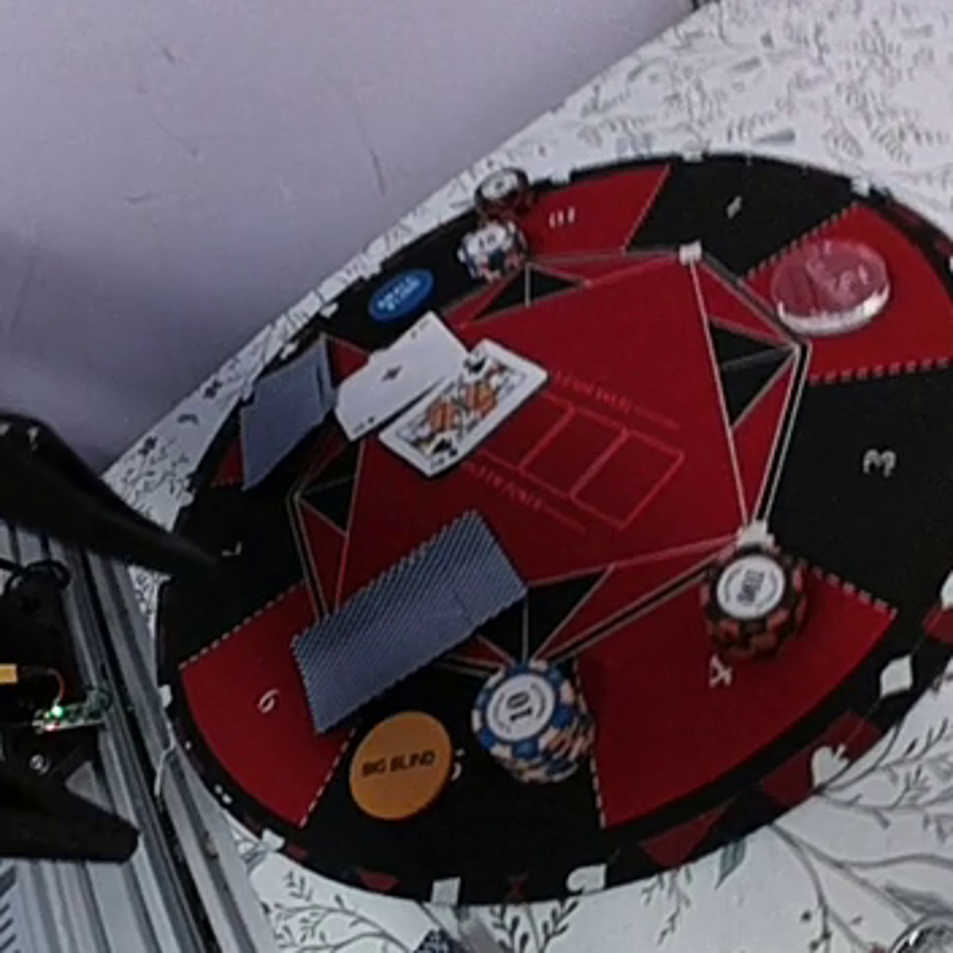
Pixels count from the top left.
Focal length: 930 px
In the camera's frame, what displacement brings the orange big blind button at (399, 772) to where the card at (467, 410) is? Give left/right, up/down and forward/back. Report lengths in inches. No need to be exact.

1 in right, 7 in up, 4 in forward

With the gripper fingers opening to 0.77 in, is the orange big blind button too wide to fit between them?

Yep

